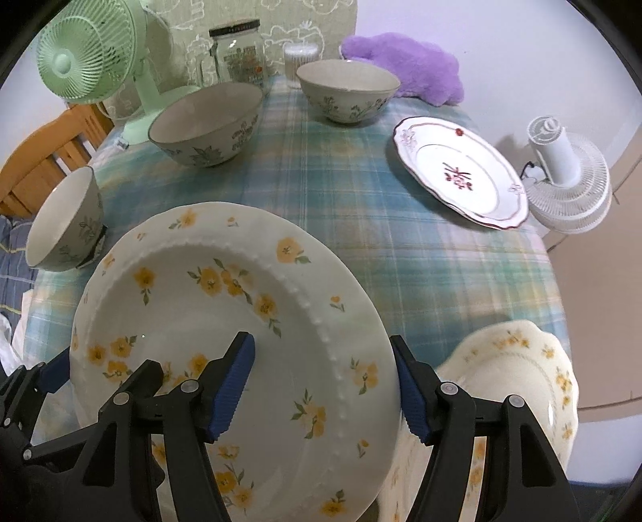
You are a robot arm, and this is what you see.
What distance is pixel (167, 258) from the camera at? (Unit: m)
about 0.116m

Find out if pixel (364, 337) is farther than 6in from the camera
no

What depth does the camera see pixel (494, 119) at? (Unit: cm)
about 40.4cm

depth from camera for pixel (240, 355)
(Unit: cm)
about 9.7cm

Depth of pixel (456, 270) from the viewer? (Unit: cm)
about 19.4cm

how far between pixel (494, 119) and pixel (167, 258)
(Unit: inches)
about 27.7in

